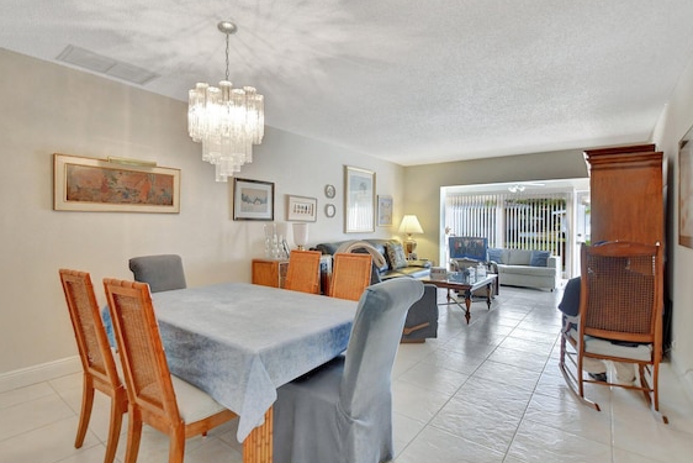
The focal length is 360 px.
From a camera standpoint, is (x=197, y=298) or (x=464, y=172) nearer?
(x=197, y=298)

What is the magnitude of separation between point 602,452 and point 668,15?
254 cm

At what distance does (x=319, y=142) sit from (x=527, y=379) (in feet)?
13.1

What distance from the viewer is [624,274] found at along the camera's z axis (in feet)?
8.02

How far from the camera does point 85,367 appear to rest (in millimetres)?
1914

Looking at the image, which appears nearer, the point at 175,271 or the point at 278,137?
the point at 175,271

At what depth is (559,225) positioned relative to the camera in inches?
315

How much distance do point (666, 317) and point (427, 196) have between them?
15.1 ft

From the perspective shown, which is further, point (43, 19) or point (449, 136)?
point (449, 136)

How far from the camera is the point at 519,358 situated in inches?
133

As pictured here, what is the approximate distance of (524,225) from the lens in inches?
326

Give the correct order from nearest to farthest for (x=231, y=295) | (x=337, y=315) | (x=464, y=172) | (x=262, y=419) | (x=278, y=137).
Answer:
(x=262, y=419) < (x=337, y=315) < (x=231, y=295) < (x=278, y=137) < (x=464, y=172)

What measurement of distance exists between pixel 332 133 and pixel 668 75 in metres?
3.48

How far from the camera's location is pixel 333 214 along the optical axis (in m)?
5.84

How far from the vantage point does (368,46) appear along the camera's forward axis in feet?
8.39

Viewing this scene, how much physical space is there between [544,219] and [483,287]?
3694 mm

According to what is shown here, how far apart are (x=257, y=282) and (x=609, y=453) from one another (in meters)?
3.41

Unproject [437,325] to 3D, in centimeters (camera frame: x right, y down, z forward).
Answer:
(93, 97, 385)

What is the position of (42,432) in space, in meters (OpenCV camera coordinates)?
(-1.79, 1.18, 2.08)

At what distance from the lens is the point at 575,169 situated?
6.07 m

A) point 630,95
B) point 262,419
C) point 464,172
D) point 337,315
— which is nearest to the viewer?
point 262,419

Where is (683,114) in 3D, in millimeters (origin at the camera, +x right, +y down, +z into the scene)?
(2660, -931, 2967)

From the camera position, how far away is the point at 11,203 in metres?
2.56
